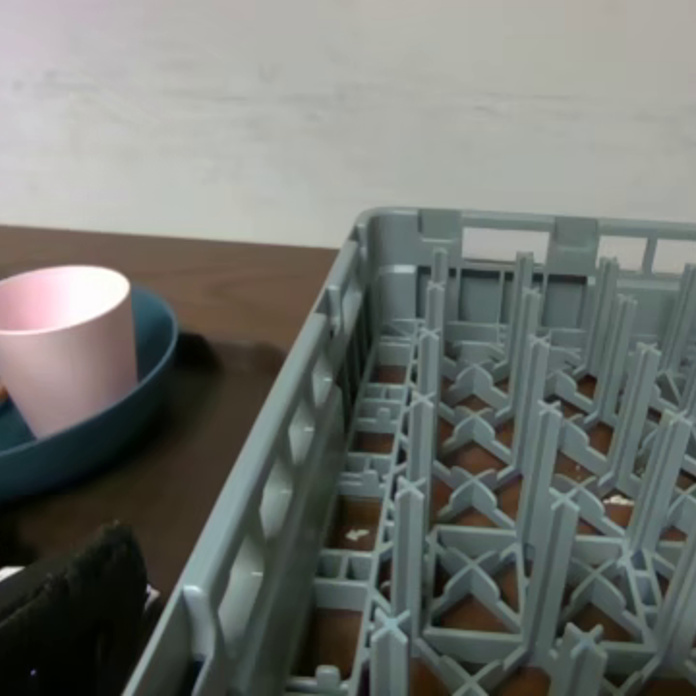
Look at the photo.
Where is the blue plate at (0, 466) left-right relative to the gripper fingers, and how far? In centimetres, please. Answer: For the blue plate at (0, 466): 20 cm to the left.
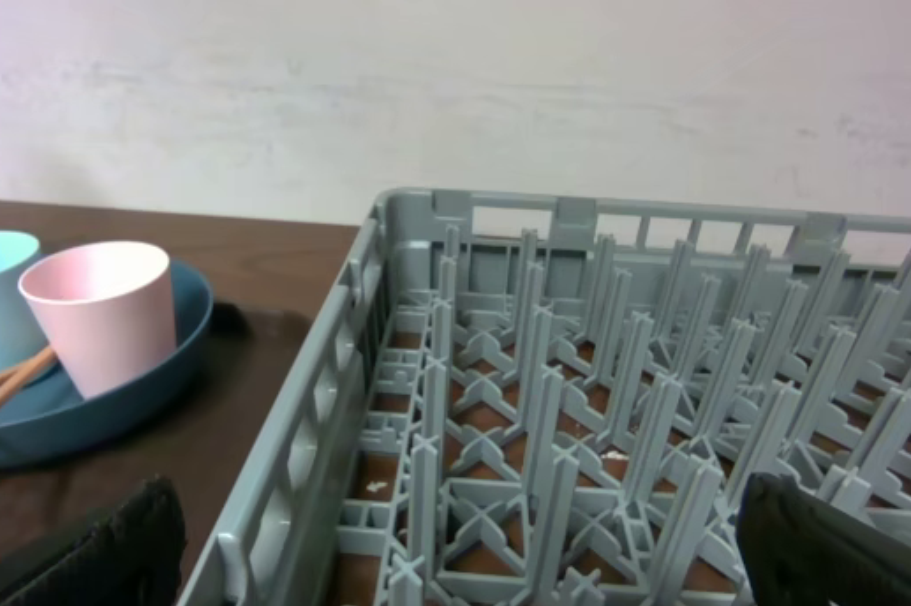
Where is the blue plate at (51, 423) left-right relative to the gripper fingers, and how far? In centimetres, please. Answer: For the blue plate at (51, 423): 20 cm to the left.
